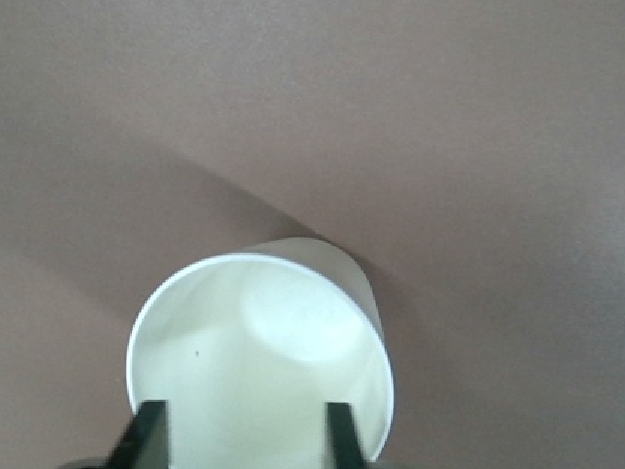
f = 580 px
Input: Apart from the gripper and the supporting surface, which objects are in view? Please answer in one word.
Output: Cup
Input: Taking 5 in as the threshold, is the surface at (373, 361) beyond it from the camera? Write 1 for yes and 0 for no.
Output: 1
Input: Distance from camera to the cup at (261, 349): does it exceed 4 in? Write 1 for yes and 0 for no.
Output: 1
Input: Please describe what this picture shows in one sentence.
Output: A white cup stands on a plain brownish-grey surface, with two dark gripper fingers visible at the lower edge of the view.
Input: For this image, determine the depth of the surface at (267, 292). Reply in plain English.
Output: 9.4 in from the camera.
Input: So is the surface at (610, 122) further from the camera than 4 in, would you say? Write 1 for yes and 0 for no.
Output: 1
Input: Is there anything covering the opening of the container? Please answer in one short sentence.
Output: No, the container is open at the top.
